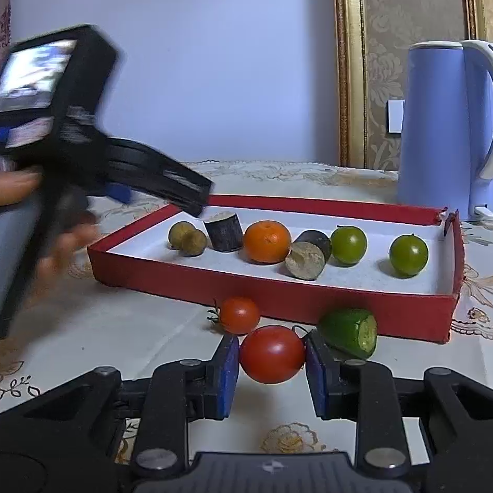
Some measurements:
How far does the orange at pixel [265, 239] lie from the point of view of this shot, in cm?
35.2 centimeters.
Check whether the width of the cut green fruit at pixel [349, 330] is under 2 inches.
Yes.
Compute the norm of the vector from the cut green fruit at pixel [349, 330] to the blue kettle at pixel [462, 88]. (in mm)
361 millimeters.
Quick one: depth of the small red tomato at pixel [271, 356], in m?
0.129 meters.
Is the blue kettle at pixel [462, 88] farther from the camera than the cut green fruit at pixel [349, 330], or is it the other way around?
The blue kettle.
